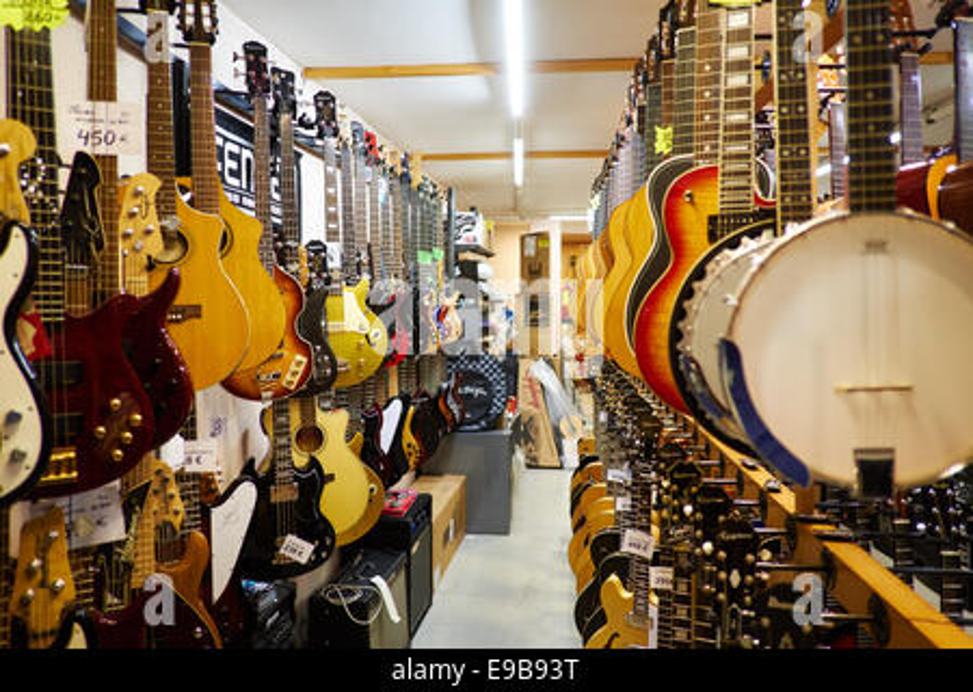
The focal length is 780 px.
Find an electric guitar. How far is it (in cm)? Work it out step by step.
Position in the image: (284, 267)
Endpoints: (262, 46), (280, 396)
Size in pixels = sqrt((280 - 262)**2 + (396 - 46)**2) = 350 px
Physical size ~ 96.6 cm
Distance = focal length * physical size / size in pixels = 780 * 96.6 / 350 = 215.3 cm
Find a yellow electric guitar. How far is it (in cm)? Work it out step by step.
Position in the image: (334, 463)
Endpoints: (305, 396), (360, 535)
Size in pixels = sqrt((360 - 305)**2 + (535 - 396)**2) = 149 px
Physical size ~ 45.8 cm
Distance = focal length * physical size / size in pixels = 780 * 45.8 / 149 = 239.8 cm
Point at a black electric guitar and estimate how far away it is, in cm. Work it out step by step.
Position in the image: (286, 509)
Endpoints: (284, 401), (286, 578)
Size in pixels = sqrt((286 - 284)**2 + (578 - 401)**2) = 177 px
Physical size ~ 49.0 cm
Distance = focal length * physical size / size in pixels = 780 * 49.0 / 177 = 215.9 cm
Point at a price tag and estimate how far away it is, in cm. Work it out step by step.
Position in the image: (107, 128)
Endpoints: (70, 122), (141, 135)
Size in pixels = sqrt((141 - 70)**2 + (135 - 122)**2) = 72 px
Physical size ~ 13.5 cm
Distance = focal length * physical size / size in pixels = 780 * 13.5 / 72 = 146.2 cm
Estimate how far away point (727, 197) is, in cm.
144.2
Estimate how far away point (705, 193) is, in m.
1.52
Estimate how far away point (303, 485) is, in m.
2.22
